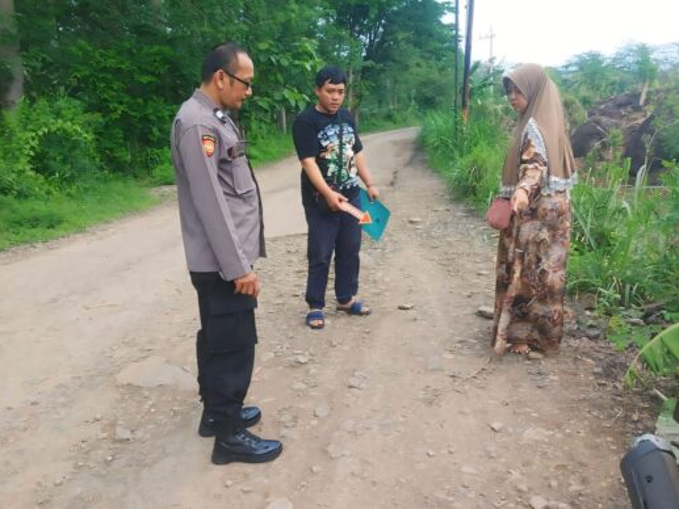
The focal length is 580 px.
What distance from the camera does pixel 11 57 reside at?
9.14m

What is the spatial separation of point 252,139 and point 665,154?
9068mm

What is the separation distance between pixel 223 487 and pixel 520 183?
215 centimetres

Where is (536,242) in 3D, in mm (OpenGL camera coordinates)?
(1134, 72, -3329)

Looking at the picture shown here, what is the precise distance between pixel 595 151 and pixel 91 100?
8459 mm

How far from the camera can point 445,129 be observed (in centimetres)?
1346

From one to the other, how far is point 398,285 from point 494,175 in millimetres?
3416

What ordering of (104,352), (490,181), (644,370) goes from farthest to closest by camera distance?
(490,181) → (104,352) → (644,370)

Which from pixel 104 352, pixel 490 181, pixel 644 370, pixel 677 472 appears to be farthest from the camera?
pixel 490 181

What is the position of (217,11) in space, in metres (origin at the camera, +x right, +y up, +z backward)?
(-2.36, 4.71, -11.24)

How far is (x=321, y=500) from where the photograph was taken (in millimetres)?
2387

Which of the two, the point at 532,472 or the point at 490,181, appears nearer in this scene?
the point at 532,472

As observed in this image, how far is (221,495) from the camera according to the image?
2.44 meters

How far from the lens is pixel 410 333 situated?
4.05 meters

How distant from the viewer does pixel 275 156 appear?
48.3 ft

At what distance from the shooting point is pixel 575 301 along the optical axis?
429cm

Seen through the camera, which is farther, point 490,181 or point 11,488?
point 490,181

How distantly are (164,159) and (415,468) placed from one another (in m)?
9.67

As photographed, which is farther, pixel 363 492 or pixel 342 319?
pixel 342 319

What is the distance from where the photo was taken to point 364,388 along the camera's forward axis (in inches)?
130

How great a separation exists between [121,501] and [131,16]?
11104mm

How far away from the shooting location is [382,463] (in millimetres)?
2600

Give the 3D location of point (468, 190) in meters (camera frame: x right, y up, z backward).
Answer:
(1.89, 0.93, -8.48)
